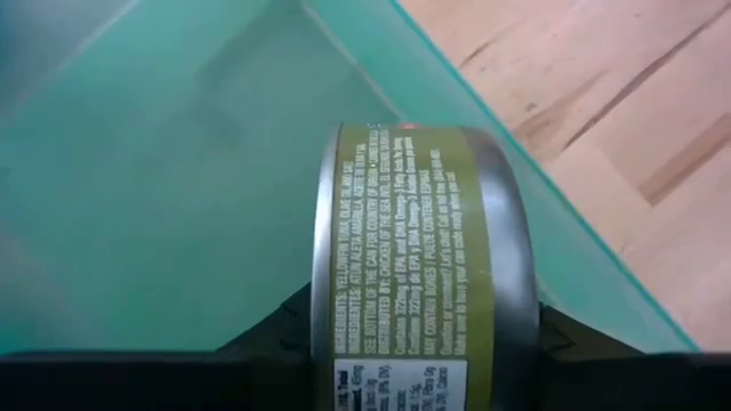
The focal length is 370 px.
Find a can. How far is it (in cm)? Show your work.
Position in the image: (425, 300)
Opposite edges: (313, 267), (532, 267)
Size in pixels = 532 − 313 = 219 px
Physical size ≈ 3.4 cm
Distance from the camera = focal length × physical size ÷ size in pixels = 370 × 3.4 ÷ 219 = 5.7 cm
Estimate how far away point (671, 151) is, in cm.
15.8
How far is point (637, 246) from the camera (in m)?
0.16
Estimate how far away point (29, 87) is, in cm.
16.4
